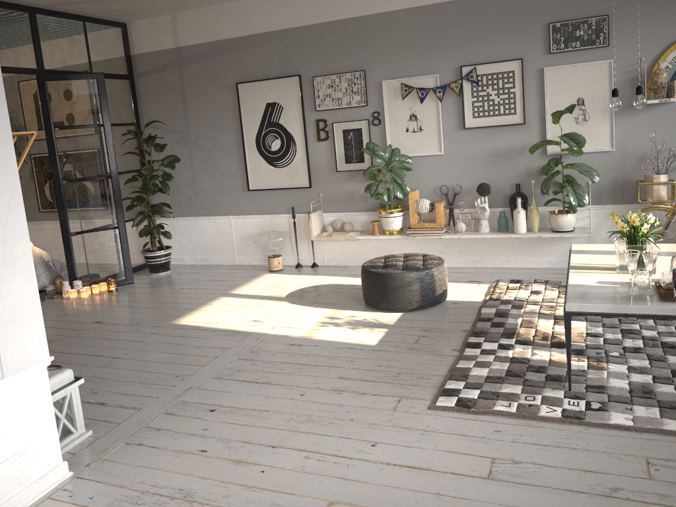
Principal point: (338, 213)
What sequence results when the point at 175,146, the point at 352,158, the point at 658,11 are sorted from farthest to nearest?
the point at 175,146 → the point at 352,158 → the point at 658,11

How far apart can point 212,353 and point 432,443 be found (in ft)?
6.44

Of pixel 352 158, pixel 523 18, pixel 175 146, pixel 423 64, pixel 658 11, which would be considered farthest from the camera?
pixel 175 146

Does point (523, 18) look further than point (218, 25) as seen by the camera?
No

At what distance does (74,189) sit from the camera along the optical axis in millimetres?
6182

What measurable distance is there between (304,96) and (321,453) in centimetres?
433

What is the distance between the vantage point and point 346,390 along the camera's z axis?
3.41 m

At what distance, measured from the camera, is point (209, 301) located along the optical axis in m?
5.56

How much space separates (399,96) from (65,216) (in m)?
3.72

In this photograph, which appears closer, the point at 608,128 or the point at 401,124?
the point at 608,128

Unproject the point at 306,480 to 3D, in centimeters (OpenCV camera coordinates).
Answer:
(-14, 117, 257)

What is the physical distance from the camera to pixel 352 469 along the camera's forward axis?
8.63ft

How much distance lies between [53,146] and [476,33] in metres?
4.42

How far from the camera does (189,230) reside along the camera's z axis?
726 centimetres

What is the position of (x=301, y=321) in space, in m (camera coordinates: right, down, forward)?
(-0.30, 0.87, 4.73)

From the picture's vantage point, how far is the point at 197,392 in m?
3.57

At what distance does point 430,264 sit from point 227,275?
104 inches

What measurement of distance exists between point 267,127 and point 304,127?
475 millimetres

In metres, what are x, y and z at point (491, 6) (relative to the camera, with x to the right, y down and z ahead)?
(1.44, -1.94, 5.47)

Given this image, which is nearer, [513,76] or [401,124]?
[513,76]

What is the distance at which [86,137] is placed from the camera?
20.3 ft

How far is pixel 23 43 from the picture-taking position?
5796mm

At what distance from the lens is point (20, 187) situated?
2.57 m
